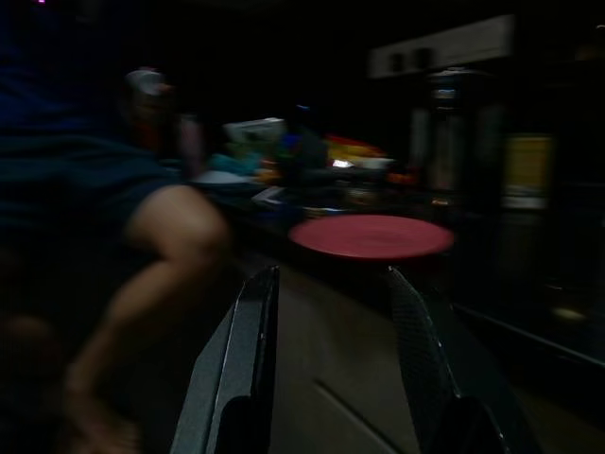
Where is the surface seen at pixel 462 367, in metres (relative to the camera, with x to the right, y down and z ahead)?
(0.030, 0.027, 0.072)

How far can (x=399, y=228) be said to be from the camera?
0.588 m

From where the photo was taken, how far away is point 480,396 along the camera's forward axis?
66 mm

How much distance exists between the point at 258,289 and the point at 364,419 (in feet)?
1.677

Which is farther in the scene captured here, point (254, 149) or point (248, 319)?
point (254, 149)

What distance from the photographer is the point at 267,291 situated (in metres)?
0.089

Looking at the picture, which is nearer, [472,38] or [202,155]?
[472,38]

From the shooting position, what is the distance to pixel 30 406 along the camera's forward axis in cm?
81.3

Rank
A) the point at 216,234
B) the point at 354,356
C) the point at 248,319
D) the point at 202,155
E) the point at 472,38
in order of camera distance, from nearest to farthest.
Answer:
the point at 248,319 → the point at 354,356 → the point at 216,234 → the point at 472,38 → the point at 202,155

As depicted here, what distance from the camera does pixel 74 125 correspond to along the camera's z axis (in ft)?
2.673

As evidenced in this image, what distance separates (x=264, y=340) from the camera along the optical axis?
7.7 centimetres

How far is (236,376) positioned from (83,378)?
831 mm

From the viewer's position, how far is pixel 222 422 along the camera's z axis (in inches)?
2.47

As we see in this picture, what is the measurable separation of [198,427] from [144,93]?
842mm

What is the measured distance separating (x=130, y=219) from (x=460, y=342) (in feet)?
2.452

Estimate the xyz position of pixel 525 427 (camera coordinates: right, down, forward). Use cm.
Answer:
(3.6, 3.4, 6.2)

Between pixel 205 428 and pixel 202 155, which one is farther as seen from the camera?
pixel 202 155

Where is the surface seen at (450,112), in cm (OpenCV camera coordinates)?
(25.1, -18.5, 64.9)

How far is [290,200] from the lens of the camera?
82.4 centimetres

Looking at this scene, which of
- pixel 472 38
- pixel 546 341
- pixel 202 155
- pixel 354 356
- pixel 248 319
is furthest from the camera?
pixel 202 155

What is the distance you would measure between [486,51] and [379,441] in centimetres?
79.8

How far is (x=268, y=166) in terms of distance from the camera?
1.238 metres

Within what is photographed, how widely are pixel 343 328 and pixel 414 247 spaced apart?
0.148 metres
